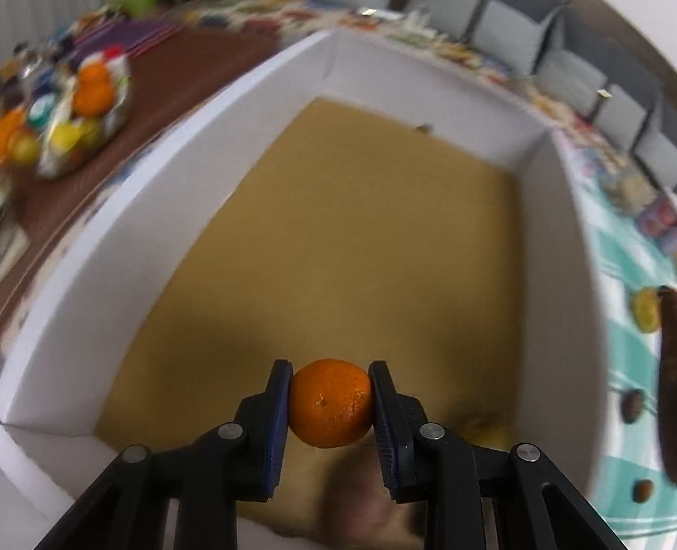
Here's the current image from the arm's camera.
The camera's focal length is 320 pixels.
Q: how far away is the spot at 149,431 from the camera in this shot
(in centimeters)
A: 16.6 centimeters.
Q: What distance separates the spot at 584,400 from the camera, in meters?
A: 0.150 meters.
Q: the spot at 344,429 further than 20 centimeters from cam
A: No.
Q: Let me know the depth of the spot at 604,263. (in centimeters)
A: 35.5 centimeters.
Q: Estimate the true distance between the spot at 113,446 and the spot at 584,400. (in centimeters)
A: 31.0 centimeters.
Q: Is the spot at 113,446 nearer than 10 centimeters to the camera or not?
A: No.
